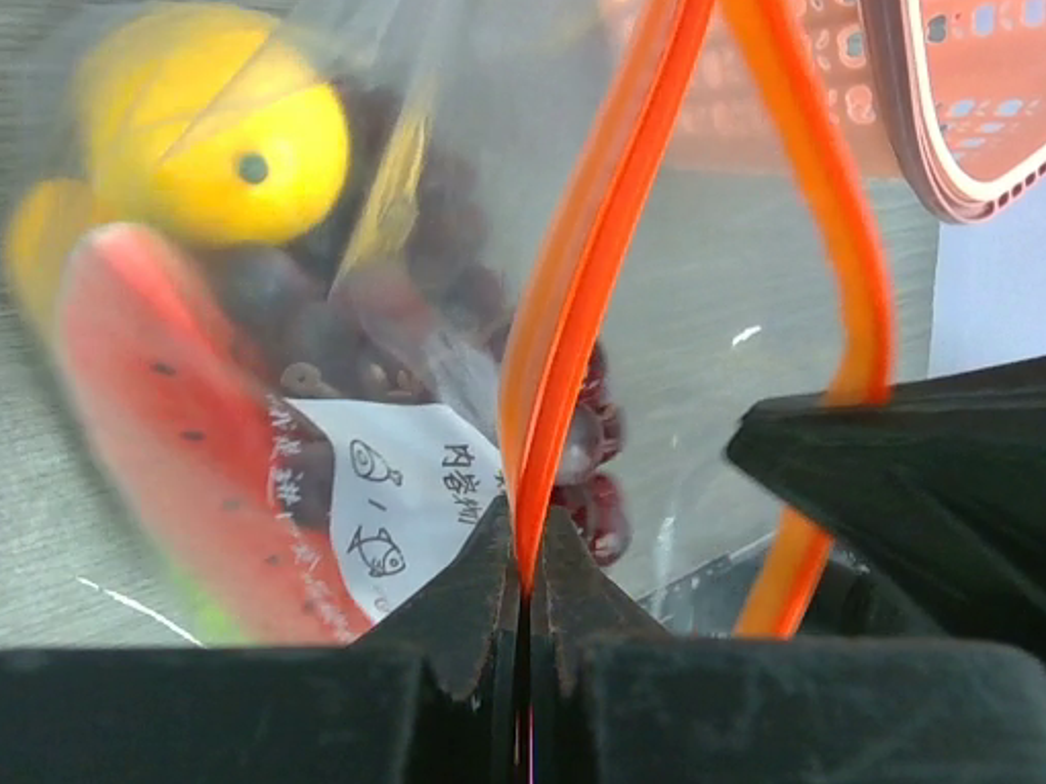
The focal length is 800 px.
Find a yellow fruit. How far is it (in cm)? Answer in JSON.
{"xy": [213, 127], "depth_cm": 25.8}
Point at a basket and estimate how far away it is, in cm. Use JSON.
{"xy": [954, 39], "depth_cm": 42.8}
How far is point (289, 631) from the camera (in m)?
0.276
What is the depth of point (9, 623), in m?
0.277
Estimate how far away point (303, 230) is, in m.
0.286
